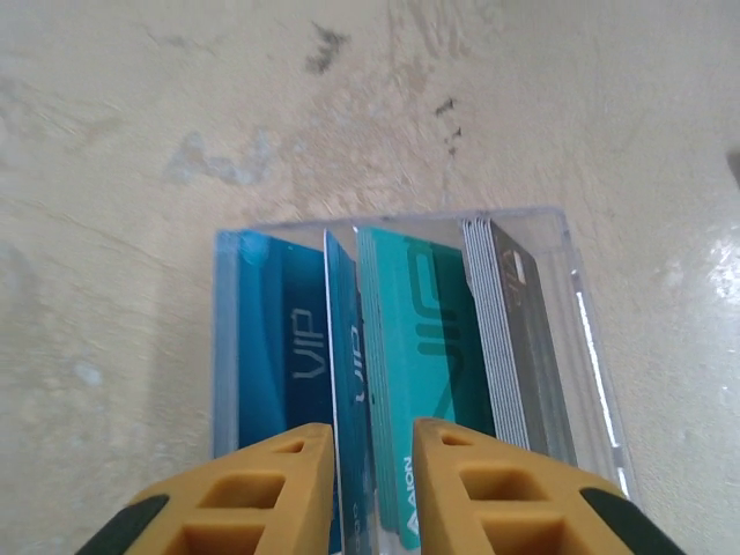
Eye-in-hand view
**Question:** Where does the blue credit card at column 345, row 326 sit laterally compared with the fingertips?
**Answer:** left by 0.3 inches

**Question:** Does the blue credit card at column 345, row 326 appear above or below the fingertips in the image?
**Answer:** above

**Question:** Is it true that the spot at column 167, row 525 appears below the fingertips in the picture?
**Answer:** yes

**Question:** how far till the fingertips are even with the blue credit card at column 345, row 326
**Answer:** about 1.8 inches

